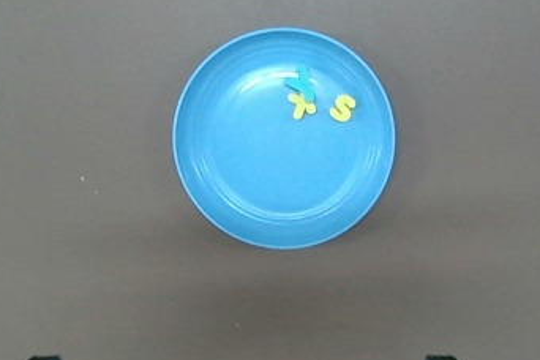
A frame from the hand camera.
For the blue plate located at (281, 182), the width is 19.5 cm.
The camera depth at the blue plate located at (281, 182) is 56.3 cm.
